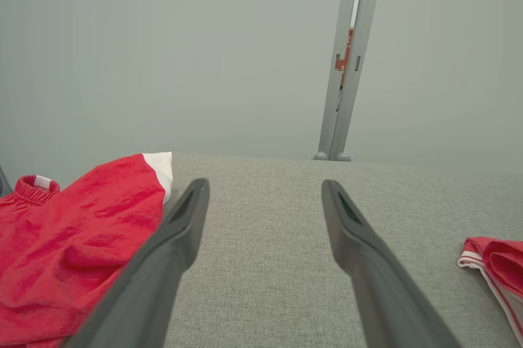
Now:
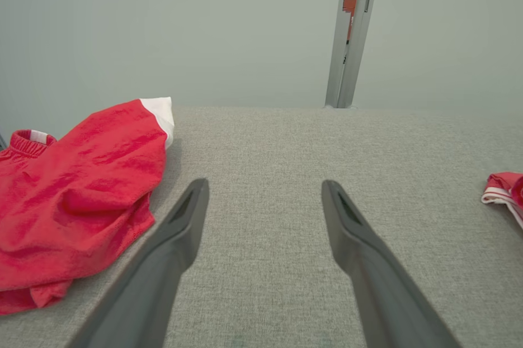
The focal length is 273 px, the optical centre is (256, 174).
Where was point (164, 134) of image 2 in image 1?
[162, 191]
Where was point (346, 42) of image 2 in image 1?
[338, 94]
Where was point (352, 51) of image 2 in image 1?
[343, 103]
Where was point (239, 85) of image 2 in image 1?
[236, 130]
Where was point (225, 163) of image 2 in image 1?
[218, 216]
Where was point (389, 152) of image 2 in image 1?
[373, 210]
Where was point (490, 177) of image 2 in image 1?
[467, 240]
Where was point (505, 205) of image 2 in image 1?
[478, 270]
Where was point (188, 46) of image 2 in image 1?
[191, 93]
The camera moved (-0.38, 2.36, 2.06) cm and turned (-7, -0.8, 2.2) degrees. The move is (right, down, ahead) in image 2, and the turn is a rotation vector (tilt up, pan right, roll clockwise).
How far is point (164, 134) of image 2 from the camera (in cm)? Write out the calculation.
Same point in image 1: (162, 191)
Lens distortion: small
Without the rotation = (162, 191) rotated by (7, 0.8, -2.2) degrees = (166, 161)
Parallax in y = 161 − 134 = 27 px
Pixels from centre = 161 − 174 = -13 px
Depth = (focal length × move down − pixels from centre × move ahead) / parallax = (273 × 2.36 − (-13) × 2.06) / 27 = (644.28 − (-26.78)) / 27 = 671.06 / 27 = 24.9 cm
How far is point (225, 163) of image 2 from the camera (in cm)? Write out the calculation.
Same point in image 1: (218, 216)
Lens distortion: small
Without the rotation = (218, 216) rotated by (7, 0.8, -2.2) degrees = (223, 184)
Parallax in y = 184 − 163 = 21 px
Pixels from centre = 184 − 174 = 10 px
Depth = (focal length × move down − pixels from centre × move ahead) / parallax = (273 × 2.36 − 10 × 2.06) / 21 = (644.28 − 20.6) / 21 = 623.68 / 21 = 29.7 cm
